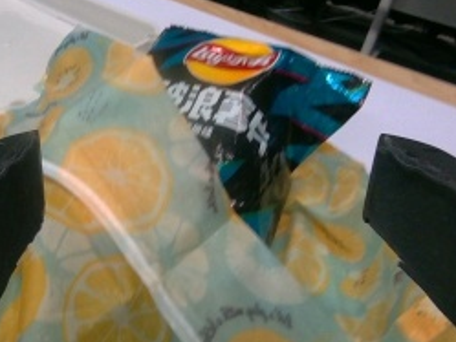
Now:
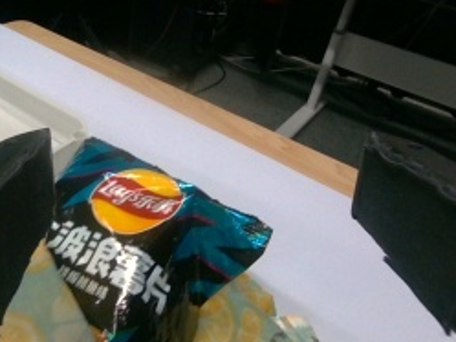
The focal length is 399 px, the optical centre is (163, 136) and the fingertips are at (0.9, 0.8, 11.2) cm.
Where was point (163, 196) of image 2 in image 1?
[257, 54]
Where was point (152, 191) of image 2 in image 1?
[245, 51]
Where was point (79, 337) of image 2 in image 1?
[195, 155]
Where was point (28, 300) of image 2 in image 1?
[146, 121]
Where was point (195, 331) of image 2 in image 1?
[289, 189]
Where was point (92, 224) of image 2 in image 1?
[189, 79]
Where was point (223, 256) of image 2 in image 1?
[317, 115]
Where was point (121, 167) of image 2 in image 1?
[208, 37]
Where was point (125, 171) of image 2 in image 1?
[213, 39]
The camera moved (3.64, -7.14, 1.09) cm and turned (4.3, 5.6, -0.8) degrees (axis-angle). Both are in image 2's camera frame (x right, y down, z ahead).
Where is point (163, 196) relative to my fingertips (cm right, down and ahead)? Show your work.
In image 1: (257, 54)
Lens distortion: small
Without the rotation = (257, 54) rotated by (-4.3, -5.6, 0.8) degrees = (217, 87)
Parallax in y = 87 - 196 = -109 px
Pixels from centre = 87 - 136 = -49 px
Depth = (focal length * move down - pixels from centre * move ahead) / parallax = (399 * (-7.14) - (-49) * 1.09) / (-109) = (-2848.86 - (-53.41)) / (-109) = -2795.45 / (-109) = 25.6 cm
Right of the camera = (x - centre x) * depth / focal length = (163 - 163) * 25.6 / 399 = 0.0 cm
Down from the camera = (y - centre y) * depth / focal length = (196 - 136) * 25.6 / 399 = 3.8 cm
From the fingertips = (right, down, depth) - fingertips = (0.0, 3.8, 25.6) - (0.9, 0.8, 11.2) = (-0.9, 3.0, 14.4) cm
Would the fingertips close on that exact spot? no
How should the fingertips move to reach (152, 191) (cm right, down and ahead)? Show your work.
In image 1: (245, 51)
Lens distortion: small
Without the rotation = (245, 51) rotated by (-4.3, -5.6, 0.8) degrees = (205, 84)
Parallax in y = 84 - 191 = -107 px
Pixels from centre = 84 - 136 = -52 px
Depth = (focal length * move down - pixels from centre * move ahead) / parallax = (399 * (-7.14) - (-52) * 1.09) / (-107) = (-2848.86 - (-56.68)) / (-107) = -2792.18 / (-107) = 26.1 cm
Right of the camera = (x - centre x) * depth / focal length = (152 - 163) * 26.1 / 399 = -0.7 cm
Down from the camera = (y - centre y) * depth / focal length = (191 - 136) * 26.1 / 399 = 3.6 cm
From the fingertips = (right, down, depth) - fingertips = (-0.7, 3.6, 26.1) - (0.9, 0.8, 11.2) = (-1.6, 2.8, 14.9) cm
Would the fingertips close on that exact spot? no
